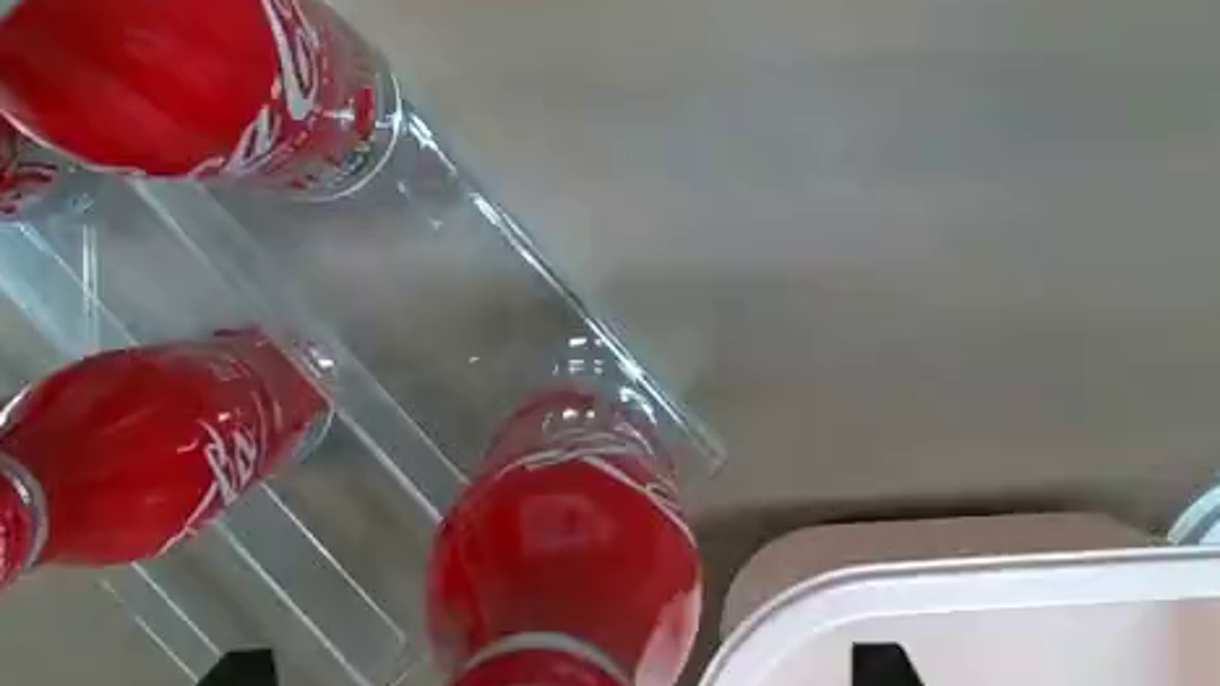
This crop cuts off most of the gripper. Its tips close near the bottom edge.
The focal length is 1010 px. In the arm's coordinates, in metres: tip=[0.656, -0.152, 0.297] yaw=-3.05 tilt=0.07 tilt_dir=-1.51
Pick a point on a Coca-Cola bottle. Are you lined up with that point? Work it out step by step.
Coca-Cola bottle: pixel (548, 661)
Going straight down, the gripper lands at: (573, 655)
Offset right in the picture ≈ -0.001 m
Offset up in the picture ≈ 0.012 m
Picture right, in the arm's axes = (cos(yaw), sin(yaw)) = (cos(-3.05), sin(-3.05)) = (-0.996, -0.091)
Picture up, in the arm's axes = (-sin(yaw), cos(yaw)) = (0.091, -0.996)
Move = offset right · picture right + offset up · picture up = -0.001 · (-0.996, -0.091) + 0.012 · (0.091, -0.996) = (0.002, -0.012) m
Target = tip + move = (0.656, -0.152) + (0.002, -0.012) = (0.658, -0.164) m
Length of the move = √(0.002² + (-0.012)²) = 0.012 m
Lined up (within 0.02 m)? 0.012 < 0.02, so yes
